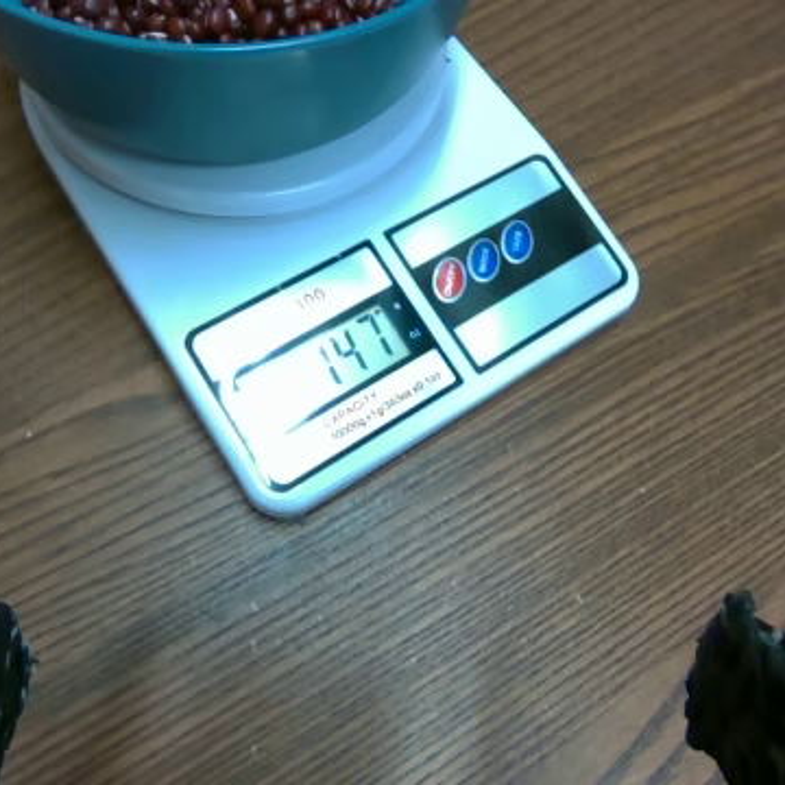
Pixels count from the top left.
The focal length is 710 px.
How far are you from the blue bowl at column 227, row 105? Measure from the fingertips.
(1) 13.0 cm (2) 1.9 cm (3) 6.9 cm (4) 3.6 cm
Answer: 1
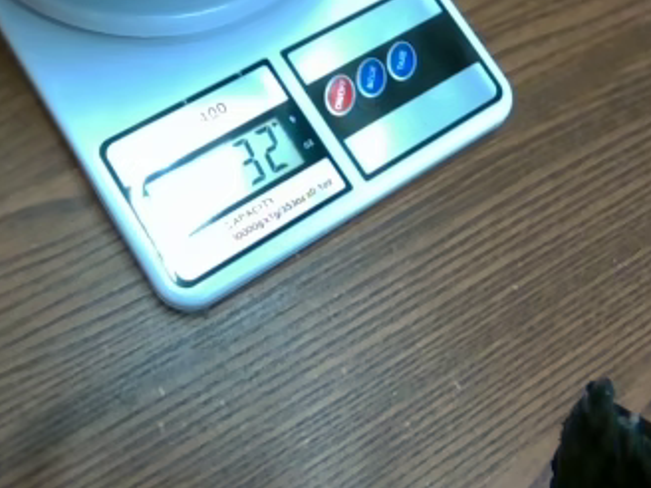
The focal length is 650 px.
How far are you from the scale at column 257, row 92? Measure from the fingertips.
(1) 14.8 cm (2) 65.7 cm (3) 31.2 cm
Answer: 1
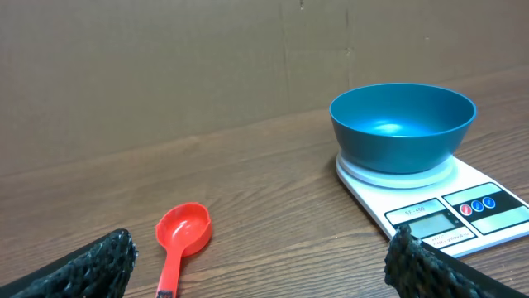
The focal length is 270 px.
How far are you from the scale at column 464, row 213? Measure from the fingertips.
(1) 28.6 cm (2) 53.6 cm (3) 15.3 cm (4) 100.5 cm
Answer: 1
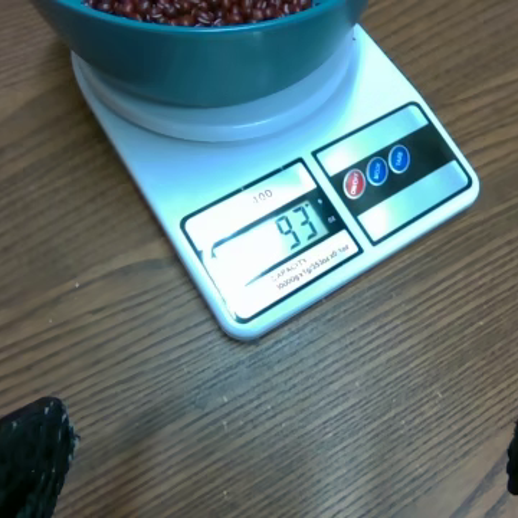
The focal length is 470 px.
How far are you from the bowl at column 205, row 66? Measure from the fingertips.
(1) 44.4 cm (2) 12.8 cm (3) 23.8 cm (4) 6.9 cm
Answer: 2
